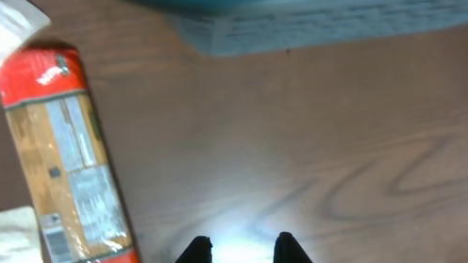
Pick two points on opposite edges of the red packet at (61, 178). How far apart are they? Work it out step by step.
Actual size ≈ 8.6 cm
Endpoints: (29, 188), (111, 163)
Size in pixels = √((111 - 29)² + (188 - 163)²) = 86 px
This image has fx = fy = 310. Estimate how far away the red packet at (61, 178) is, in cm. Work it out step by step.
Depth = focal length · actual size / size in pixels = 310 · 8.6 / 86 = 31.0 cm
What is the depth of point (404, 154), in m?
0.402
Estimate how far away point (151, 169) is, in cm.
36.2
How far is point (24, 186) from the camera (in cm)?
34.4
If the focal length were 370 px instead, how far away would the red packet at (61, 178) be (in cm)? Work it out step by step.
Depth = focal length · actual size / size in pixels = 370 · 8.6 / 86 = 37.0 cm
